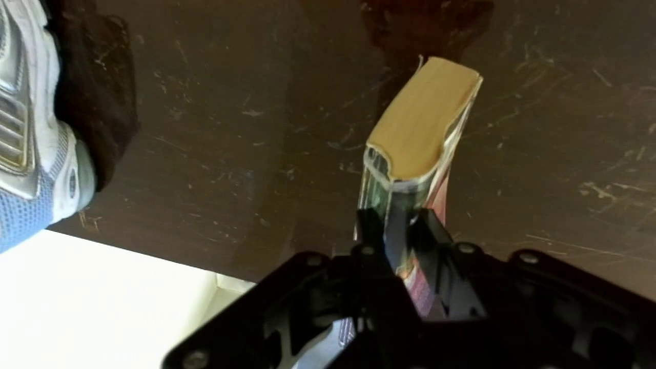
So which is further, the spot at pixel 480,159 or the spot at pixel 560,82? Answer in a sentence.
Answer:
It would be the spot at pixel 480,159.
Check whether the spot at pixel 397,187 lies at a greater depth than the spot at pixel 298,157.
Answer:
no
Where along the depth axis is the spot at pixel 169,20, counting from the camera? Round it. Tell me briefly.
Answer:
Maybe 25 cm.
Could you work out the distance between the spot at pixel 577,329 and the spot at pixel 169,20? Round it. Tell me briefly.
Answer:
~27 cm
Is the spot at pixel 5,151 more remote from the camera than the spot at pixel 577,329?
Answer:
yes
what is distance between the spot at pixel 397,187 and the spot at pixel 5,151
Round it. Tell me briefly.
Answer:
About 29 cm, straight-line.
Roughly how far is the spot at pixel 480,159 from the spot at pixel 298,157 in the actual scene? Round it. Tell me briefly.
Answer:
Somewhere around 14 cm.
